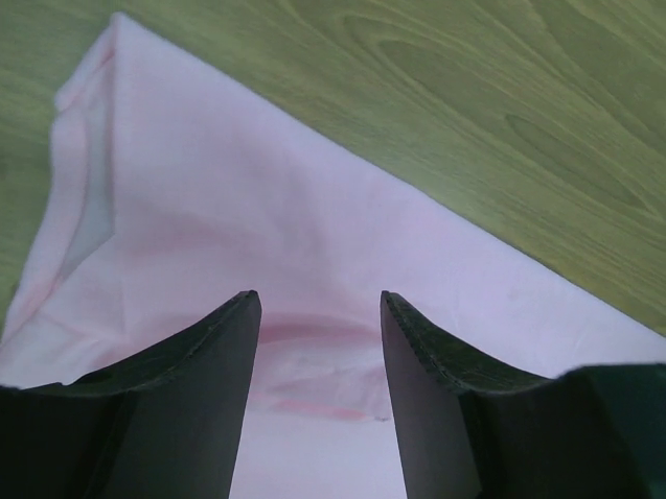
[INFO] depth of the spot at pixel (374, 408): 27.2cm.
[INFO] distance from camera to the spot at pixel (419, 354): 8.7cm.
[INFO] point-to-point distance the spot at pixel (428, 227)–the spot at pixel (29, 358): 22.6cm.
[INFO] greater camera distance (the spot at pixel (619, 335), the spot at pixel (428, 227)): The spot at pixel (619, 335).
